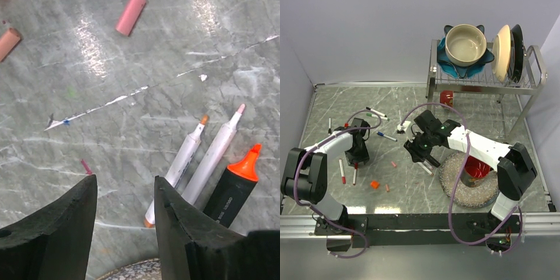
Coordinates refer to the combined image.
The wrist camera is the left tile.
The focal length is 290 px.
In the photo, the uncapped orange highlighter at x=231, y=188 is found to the right of the gripper.
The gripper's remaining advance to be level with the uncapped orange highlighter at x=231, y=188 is 41 mm.
